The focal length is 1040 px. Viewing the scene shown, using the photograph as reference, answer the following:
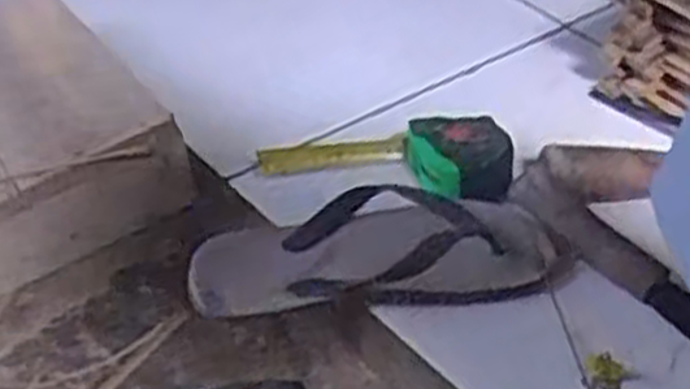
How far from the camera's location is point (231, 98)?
1.142 m

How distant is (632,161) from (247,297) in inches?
12.06

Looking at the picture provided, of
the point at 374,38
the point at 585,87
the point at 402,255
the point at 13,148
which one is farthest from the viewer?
the point at 374,38

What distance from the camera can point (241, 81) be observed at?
44.73 inches

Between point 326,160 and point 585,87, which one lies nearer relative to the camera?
point 326,160

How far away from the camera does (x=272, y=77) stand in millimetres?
1174

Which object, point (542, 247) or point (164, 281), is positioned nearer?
point (542, 247)

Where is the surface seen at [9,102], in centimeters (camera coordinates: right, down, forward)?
(-26.6, -7.4, 83.5)

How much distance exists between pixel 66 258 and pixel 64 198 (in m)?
0.050

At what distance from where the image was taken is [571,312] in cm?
70.7

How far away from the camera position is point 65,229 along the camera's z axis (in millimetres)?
784

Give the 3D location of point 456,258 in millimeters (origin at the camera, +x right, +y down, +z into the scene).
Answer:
(77, 44, 712)

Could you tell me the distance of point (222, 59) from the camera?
3.579ft

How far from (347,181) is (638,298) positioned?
250 millimetres

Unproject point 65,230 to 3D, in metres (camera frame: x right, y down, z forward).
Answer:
(-0.208, 0.027, 0.784)

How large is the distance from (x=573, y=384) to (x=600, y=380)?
1.8 cm

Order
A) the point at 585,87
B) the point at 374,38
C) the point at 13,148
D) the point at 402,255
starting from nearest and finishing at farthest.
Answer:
the point at 402,255, the point at 13,148, the point at 585,87, the point at 374,38

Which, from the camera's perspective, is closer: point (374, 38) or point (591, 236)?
point (591, 236)

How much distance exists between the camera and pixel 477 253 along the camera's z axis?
71.8 cm

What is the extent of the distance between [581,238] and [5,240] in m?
0.415

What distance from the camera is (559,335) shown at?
27.52 inches

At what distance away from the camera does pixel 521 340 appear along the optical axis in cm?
70.2

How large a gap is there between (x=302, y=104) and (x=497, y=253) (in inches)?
21.84
